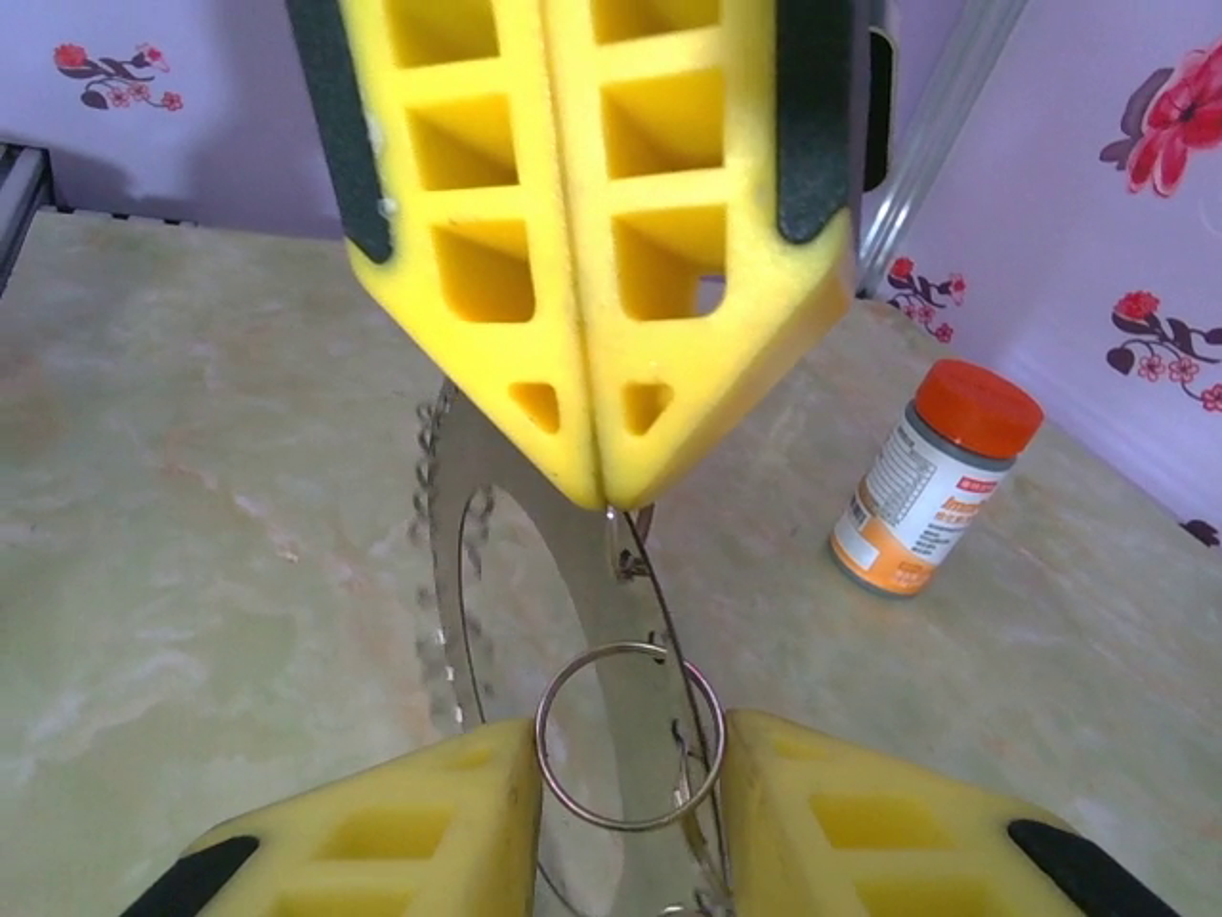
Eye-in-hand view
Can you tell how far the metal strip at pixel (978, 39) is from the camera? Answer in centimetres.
68.3 cm
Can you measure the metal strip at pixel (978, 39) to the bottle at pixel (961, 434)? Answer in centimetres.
56.3 cm
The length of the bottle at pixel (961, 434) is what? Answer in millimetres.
114 mm
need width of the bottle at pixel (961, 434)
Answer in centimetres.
5.0 cm
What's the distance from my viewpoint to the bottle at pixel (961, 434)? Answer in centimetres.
31.3 cm
